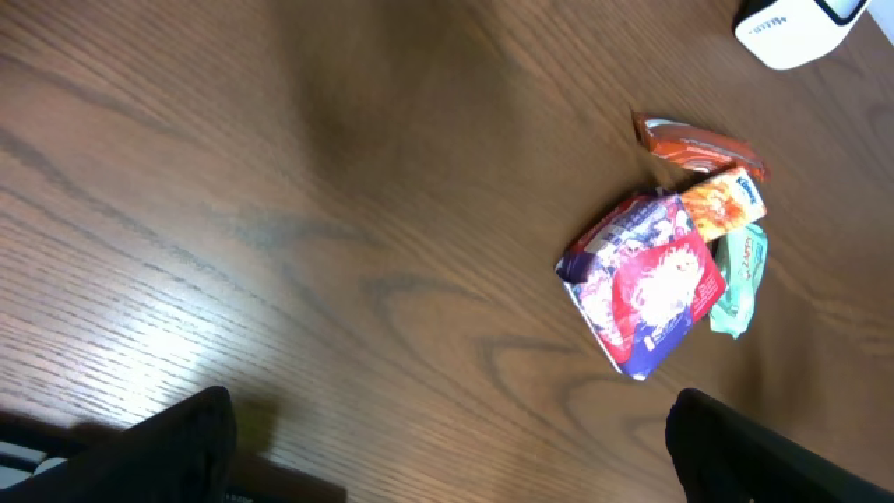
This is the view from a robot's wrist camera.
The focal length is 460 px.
Input: the crinkled red packet at <708, 152>, width
I need it in centimetres.
Output: 3.6 centimeters
Input: Using depth, how far is the mint-green pack at <741, 259> from the crinkled red packet at <708, 152> in centimetres?
Output: 11.1 centimeters
Input: Let me know the depth of the crinkled red packet at <708, 152>. I need it in centimetres.
Output: 42.1 centimeters
